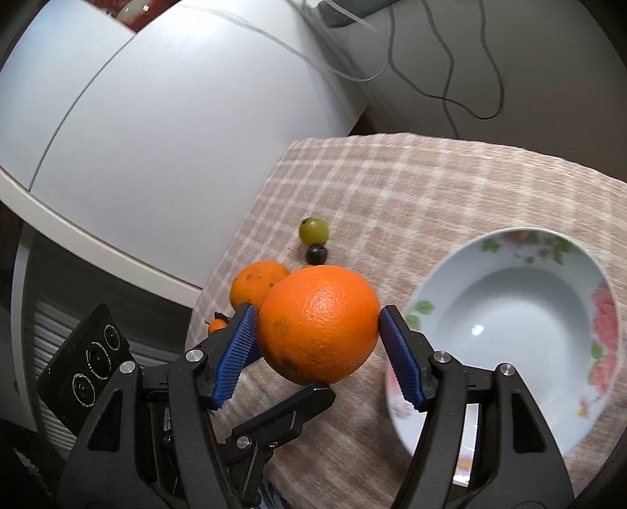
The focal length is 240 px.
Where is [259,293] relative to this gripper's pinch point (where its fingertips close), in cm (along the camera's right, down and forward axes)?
(-5.7, 0.9, 10.7)

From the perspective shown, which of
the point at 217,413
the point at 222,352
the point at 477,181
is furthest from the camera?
the point at 217,413

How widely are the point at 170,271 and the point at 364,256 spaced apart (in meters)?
0.345

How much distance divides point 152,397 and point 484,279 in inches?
7.89

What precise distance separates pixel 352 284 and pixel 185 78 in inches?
16.87

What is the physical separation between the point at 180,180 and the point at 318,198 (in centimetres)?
23.9

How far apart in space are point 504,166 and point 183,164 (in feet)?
1.481

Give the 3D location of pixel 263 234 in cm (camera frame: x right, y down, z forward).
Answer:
(-7.8, -2.0, 36.2)

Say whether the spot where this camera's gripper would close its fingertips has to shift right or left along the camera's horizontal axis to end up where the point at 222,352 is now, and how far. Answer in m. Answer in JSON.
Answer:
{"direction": "left", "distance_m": 0.035}

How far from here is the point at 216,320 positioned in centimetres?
29.4

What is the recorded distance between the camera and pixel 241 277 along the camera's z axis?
255 millimetres

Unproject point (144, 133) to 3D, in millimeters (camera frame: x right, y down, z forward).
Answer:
(-274, -183, 284)

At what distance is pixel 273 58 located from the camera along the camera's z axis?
0.380 m

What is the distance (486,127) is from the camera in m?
0.398

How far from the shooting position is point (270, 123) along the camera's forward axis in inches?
17.00

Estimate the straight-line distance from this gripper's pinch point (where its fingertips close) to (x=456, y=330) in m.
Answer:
0.107

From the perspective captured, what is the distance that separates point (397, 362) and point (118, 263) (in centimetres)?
42.2

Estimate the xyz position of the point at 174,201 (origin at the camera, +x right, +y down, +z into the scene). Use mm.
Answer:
(-239, -79, 356)

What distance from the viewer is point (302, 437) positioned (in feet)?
0.591

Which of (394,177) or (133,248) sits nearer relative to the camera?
(394,177)

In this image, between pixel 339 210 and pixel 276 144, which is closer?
pixel 339 210

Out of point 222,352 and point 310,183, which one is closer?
point 222,352

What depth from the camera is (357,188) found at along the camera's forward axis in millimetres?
286

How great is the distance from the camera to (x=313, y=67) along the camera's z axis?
0.447 m

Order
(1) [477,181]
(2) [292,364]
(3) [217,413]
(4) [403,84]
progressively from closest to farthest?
(2) [292,364] → (1) [477,181] → (3) [217,413] → (4) [403,84]

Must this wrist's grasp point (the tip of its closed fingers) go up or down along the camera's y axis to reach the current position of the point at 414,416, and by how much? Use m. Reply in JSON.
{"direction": "down", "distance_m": 0.076}

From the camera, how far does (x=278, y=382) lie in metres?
0.227
